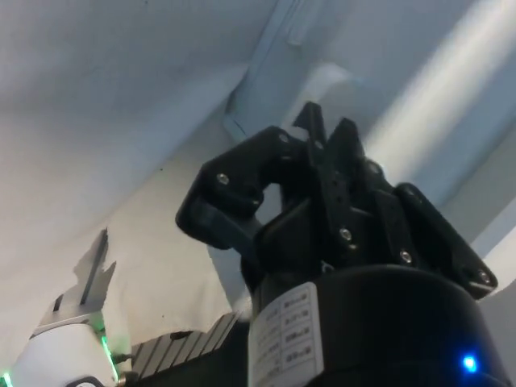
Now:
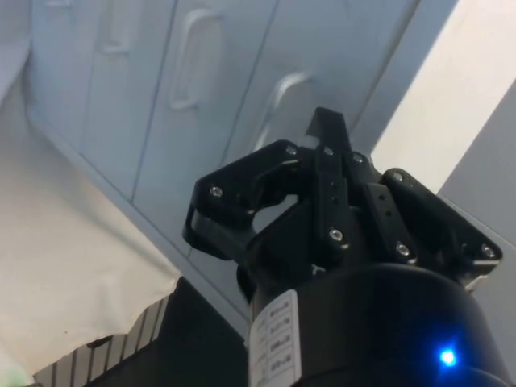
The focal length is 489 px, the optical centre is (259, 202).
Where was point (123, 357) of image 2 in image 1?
[189, 358]
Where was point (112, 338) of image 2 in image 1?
[190, 334]
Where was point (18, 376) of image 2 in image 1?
[126, 343]
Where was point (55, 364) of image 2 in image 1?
[142, 345]
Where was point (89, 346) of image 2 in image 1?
[171, 336]
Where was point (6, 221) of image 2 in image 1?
[171, 203]
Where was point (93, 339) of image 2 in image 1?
[179, 330]
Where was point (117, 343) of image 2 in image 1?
[190, 342]
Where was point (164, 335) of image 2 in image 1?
[225, 347]
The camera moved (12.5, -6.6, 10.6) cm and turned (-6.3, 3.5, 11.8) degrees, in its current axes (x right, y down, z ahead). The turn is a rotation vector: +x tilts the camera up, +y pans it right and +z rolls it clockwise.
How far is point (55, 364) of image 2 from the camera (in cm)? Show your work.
Same point in image 1: (142, 345)
Lens distortion: small
Corrected for the turn = (142, 345) rotated by (6.3, -3.5, -11.8) degrees = (140, 314)
Shift in x = 140 - 55 = 85 px
Pixels from centre = 140 - 259 = -119 px
Depth = (focal length × move right - pixels from centre × move ahead) / shift = (489 × 12.5 - (-119) × 10.6) / 85 = (6112.5 - (-1261.4)) / 85 = 7373.9 / 85 = 86.8 cm
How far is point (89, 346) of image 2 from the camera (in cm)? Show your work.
Same point in image 1: (171, 336)
Lens distortion: small
Corrected for the turn = (171, 336) rotated by (6.3, -3.5, -11.8) degrees = (166, 299)
Shift in x = 166 - 89 = 77 px
Pixels from centre = 166 - 259 = -93 px
Depth = (focal length × move right - pixels from centre × move ahead) / shift = (489 × 12.5 - (-93) × 10.6) / 77 = (6112.5 - (-985.8)) / 77 = 7098.3 / 77 = 92.2 cm
